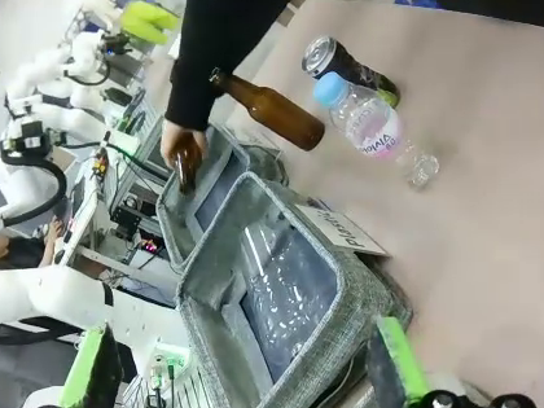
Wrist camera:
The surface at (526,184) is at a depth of 400 mm.
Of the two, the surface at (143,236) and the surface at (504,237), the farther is the surface at (143,236).
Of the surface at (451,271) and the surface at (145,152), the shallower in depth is the surface at (451,271).
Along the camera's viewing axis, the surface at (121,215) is 2199 mm out.
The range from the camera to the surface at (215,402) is 495 mm.
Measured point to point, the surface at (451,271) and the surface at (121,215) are 1986 mm apart.
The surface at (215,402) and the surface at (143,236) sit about 1802 mm from each other.
